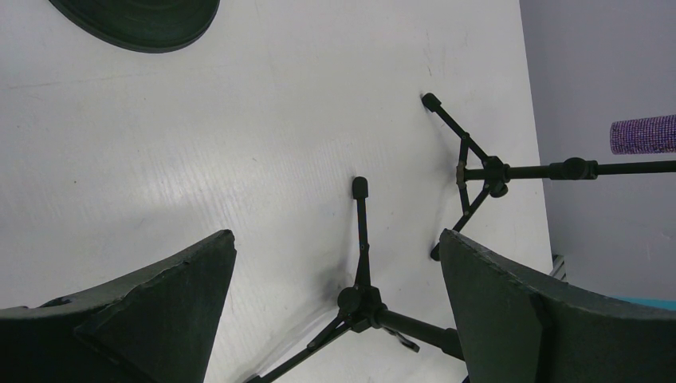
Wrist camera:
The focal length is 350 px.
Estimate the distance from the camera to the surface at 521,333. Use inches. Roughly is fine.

3

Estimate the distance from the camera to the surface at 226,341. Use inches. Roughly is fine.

10

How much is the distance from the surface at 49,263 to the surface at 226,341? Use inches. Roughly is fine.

5

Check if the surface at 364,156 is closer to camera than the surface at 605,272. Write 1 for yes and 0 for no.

1

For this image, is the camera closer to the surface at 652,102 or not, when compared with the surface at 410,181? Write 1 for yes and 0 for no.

0

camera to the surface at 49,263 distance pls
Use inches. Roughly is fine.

8

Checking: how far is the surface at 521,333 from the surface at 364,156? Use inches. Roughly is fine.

11

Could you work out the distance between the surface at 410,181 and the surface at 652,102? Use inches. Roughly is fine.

18

